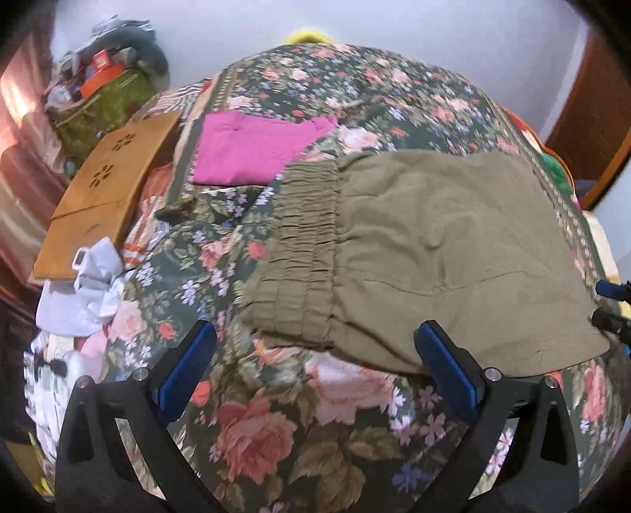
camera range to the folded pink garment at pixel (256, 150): 35.1 cm.
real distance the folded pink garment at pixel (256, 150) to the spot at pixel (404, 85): 42.1 cm.
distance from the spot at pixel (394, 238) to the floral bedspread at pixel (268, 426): 14.4 cm.
